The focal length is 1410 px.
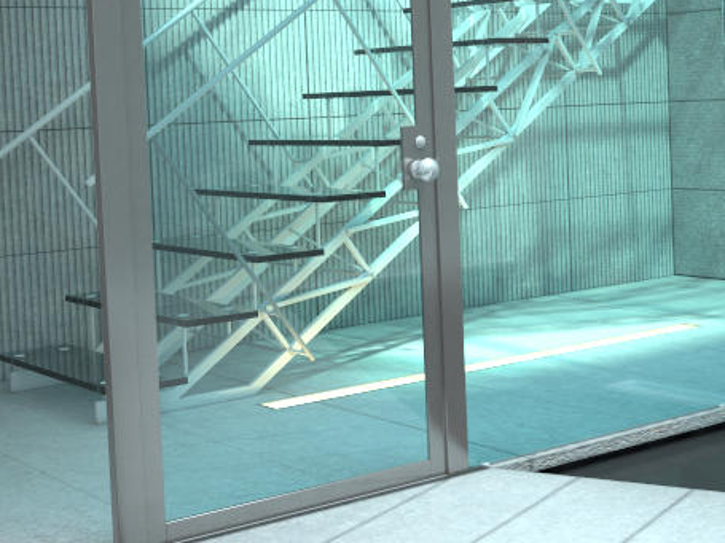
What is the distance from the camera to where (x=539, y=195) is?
3.37m

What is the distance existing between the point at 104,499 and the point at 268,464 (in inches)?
18.2

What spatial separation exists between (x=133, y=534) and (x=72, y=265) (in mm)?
2132

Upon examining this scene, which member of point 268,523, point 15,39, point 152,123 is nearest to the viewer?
point 152,123

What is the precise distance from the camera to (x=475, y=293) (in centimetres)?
328

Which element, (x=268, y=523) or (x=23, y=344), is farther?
(x=23, y=344)

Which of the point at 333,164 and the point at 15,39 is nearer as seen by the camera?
the point at 333,164

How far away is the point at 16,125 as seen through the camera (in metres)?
4.68

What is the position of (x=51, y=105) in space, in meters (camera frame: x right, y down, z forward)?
(-1.03, -0.55, 4.75)

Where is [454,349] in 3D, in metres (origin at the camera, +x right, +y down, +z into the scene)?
(0.21, 0.18, 3.25)

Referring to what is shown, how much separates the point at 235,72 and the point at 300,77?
0.51 feet

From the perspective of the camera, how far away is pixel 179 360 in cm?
287

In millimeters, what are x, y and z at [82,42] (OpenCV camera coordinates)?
(-938, -772, 4778)

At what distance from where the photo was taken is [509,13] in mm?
3280

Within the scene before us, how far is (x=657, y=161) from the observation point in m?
3.60

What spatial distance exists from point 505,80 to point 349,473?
3.19 ft

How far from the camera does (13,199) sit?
4.69 meters

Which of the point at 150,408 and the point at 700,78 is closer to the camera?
the point at 150,408

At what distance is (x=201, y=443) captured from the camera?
291 centimetres

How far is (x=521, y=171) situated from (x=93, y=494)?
123cm

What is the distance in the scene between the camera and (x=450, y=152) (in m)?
3.20

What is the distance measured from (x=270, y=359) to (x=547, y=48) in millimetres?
1027

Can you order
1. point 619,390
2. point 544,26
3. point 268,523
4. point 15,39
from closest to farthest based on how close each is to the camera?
point 268,523 < point 544,26 < point 619,390 < point 15,39
